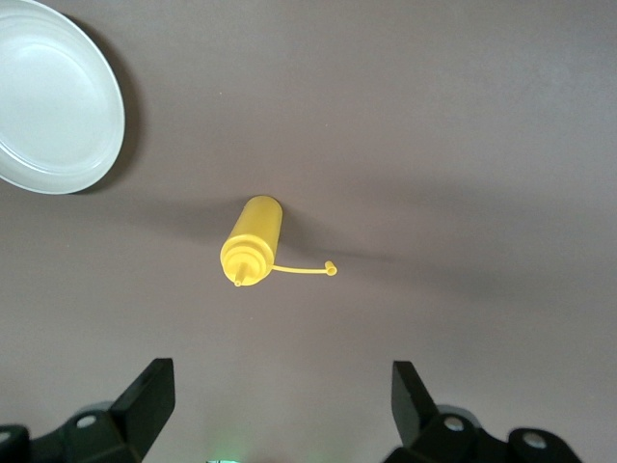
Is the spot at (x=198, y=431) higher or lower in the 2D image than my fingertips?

The spot at (x=198, y=431) is lower in the 2D image.

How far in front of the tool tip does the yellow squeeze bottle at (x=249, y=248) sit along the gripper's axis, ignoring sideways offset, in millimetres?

The yellow squeeze bottle at (x=249, y=248) is 159 mm ahead.

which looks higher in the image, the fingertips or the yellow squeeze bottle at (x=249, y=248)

The yellow squeeze bottle at (x=249, y=248) is higher in the image.

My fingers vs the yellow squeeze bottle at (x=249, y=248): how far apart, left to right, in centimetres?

4.0 cm to the left.

